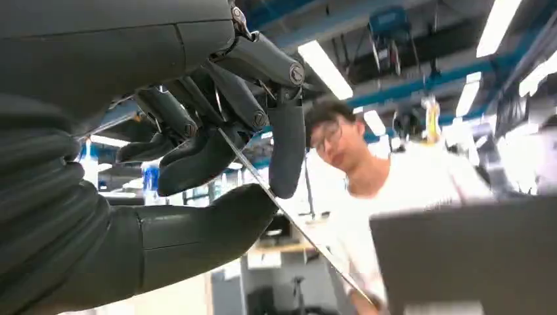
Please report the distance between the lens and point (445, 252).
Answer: I'd say 10 in.
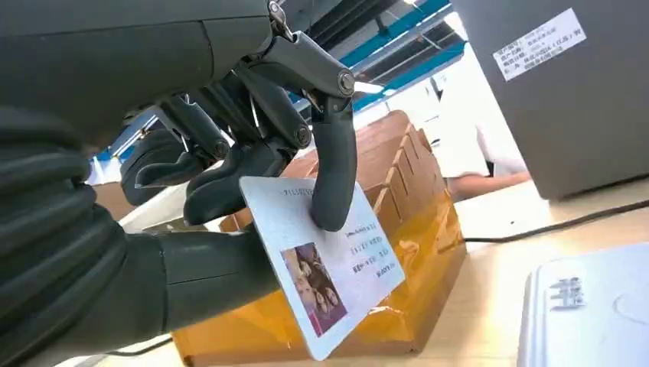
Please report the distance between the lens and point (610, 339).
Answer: I'd say 3 in.
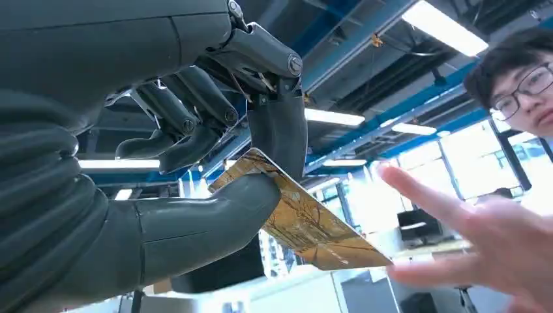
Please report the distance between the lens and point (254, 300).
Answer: I'd say 17 in.
